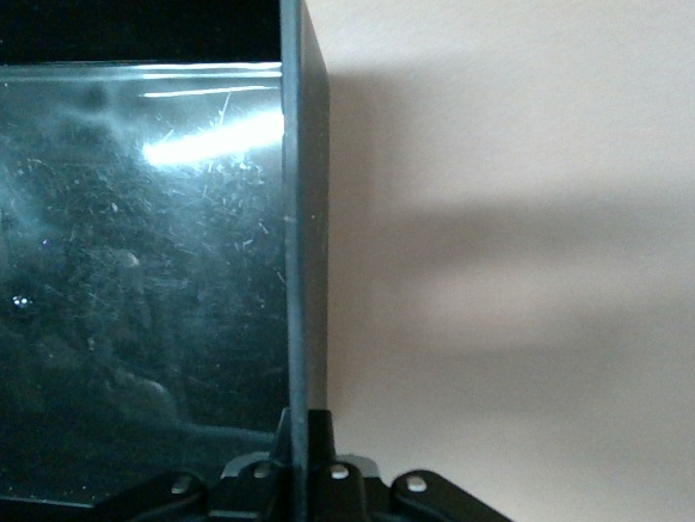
For the log: distance between point (672, 253) and the thin wall seen at (294, 220)? Report lengths in mm. 190 mm
how far is it point (37, 452) to point (373, 344)
Report lengths in mm. 178 mm
Tell me how far it is between point (86, 127) and point (497, 325). Report lengths in mm. 205 mm
Taking depth into account, what's the distance between point (515, 332) and point (613, 281)? Report lengths in mm. 49 mm
Range to the thin wall seen at (294, 220)? Report lengths in mm. 97 mm
what is distance of point (613, 281) to the camera
Report lengths in mm. 212 mm
